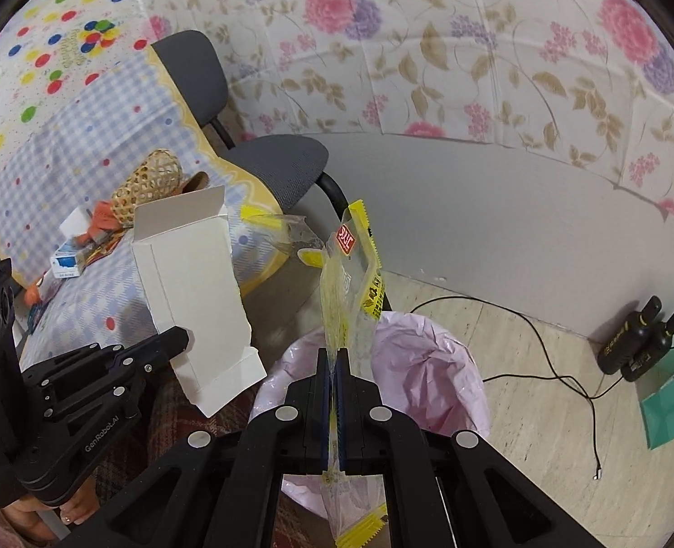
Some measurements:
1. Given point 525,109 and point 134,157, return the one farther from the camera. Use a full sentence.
In this photo, of point 525,109 and point 134,157, the more distant one is point 134,157.
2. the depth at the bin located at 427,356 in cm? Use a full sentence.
The bin located at 427,356 appears at a camera distance of 34.2 centimetres.
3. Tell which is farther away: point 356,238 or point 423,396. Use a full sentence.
Comparing how far point 356,238 and point 423,396 are from the camera, the farther is point 423,396.
